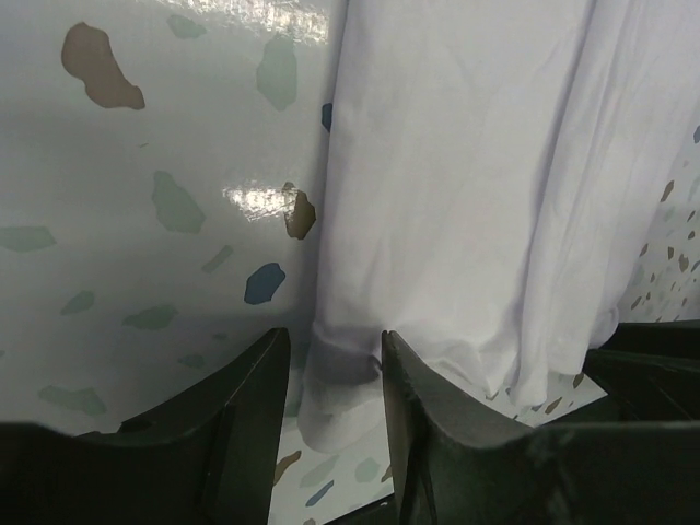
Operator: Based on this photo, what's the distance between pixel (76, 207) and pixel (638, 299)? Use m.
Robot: about 0.364 m
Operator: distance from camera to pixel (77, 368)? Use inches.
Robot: about 4.6 in
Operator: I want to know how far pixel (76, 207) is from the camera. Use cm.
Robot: about 10.2 cm
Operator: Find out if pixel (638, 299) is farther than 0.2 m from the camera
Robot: yes
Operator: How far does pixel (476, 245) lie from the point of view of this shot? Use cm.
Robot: about 17.7 cm
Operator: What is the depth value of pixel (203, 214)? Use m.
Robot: about 0.120 m
